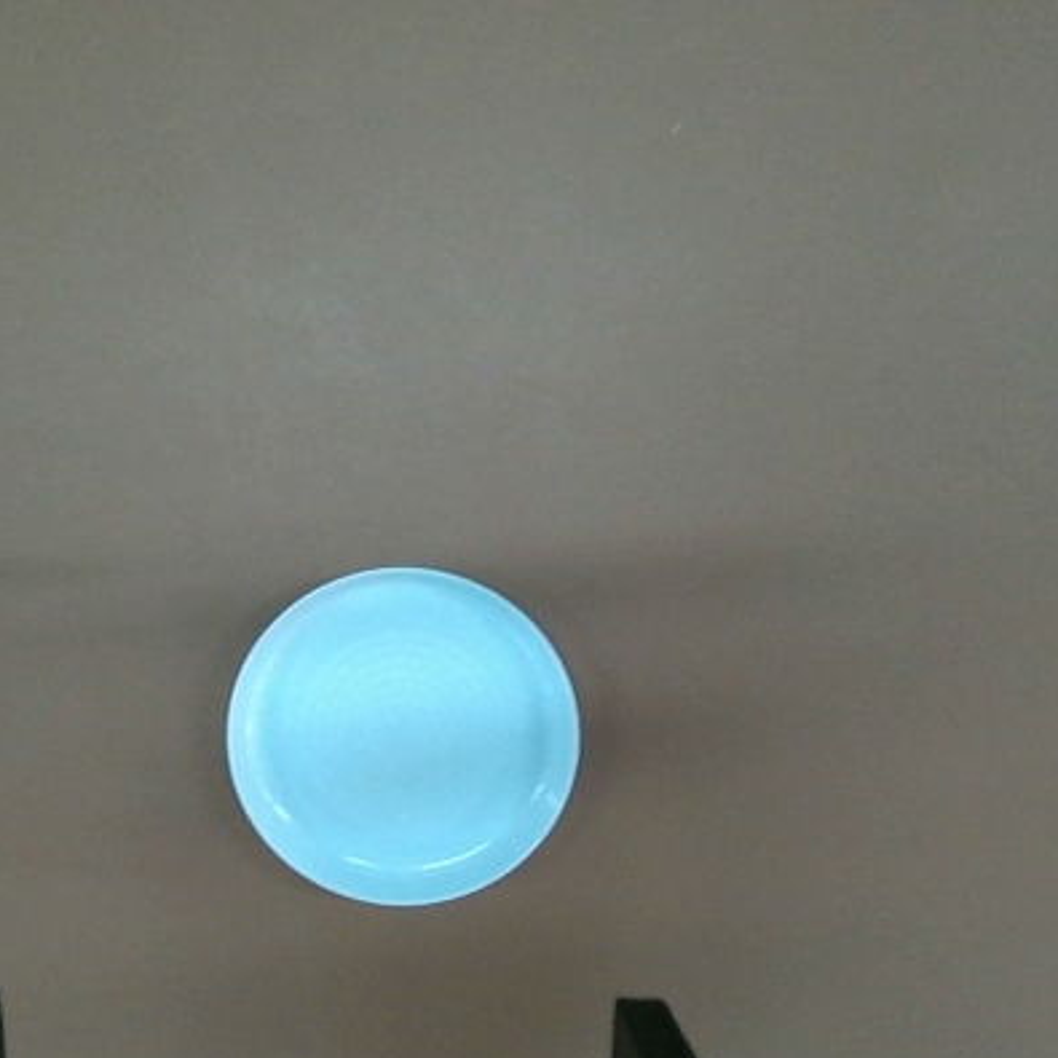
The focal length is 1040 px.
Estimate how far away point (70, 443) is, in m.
0.540
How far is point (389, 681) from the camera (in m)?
0.554
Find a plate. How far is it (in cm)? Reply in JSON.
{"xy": [400, 721], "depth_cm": 55.8}
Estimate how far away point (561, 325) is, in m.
0.519
